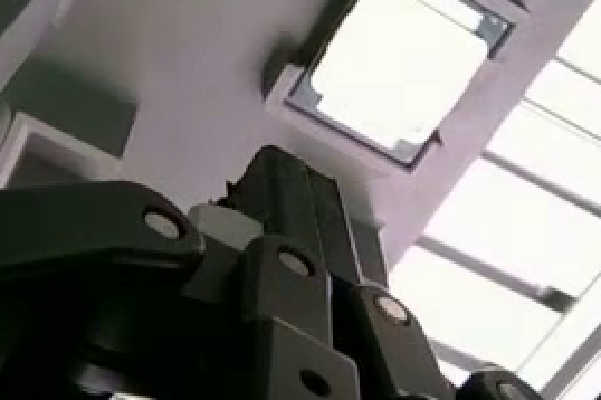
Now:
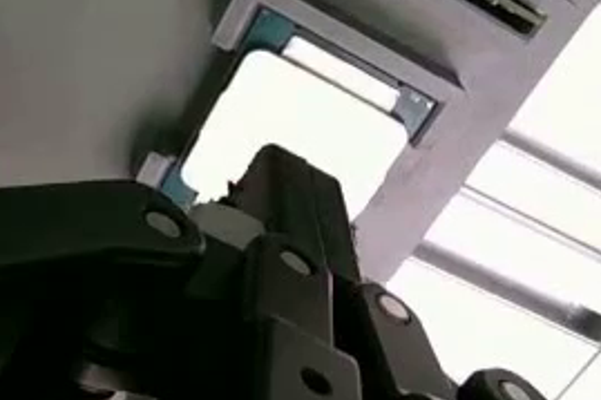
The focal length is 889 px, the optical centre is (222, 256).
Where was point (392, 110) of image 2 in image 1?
[476, 30]
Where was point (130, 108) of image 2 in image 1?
[267, 32]
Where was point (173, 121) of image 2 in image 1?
[299, 44]
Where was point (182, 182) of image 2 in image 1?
[312, 89]
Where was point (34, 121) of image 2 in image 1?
[190, 44]
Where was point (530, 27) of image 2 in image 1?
out of view
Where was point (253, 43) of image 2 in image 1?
out of view
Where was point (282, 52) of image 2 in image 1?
out of view
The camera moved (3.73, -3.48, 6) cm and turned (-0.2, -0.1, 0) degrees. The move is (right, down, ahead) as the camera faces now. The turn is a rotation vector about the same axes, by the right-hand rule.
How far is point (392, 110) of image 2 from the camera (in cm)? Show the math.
Match in image 1: (476, 30)
Lens distortion: small
With the camera's turn undone = (476, 30) rotated by (0.2, 0.1, 0) degrees = (478, 27)
Shift in x = 478 − 392 = 86 px
Pixels from centre = 478 − 222 = 256 px
Depth = (focal length × move right − pixels from centre × move ahead) ÷ shift = (889 × 3.73 − 256 × 6) ÷ 86 = (3315.97 − 1536) ÷ 86 = 1779.97 ÷ 86 = 20.7 cm
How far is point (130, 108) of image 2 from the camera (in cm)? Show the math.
Match in image 1: (267, 32)
Lens distortion: small
With the camera's turn undone = (267, 32) rotated by (0.2, 0.1, 0) degrees = (269, 29)
Shift in x = 269 − 130 = 139 px
Pixels from centre = 269 − 222 = 47 px
Depth = (focal length × move right − pixels from centre × move ahead) ÷ shift = (889 × 3.73 − 47 × 6) ÷ 139 = (3315.97 − 282) ÷ 139 = 3033.97 ÷ 139 = 21.8 cm
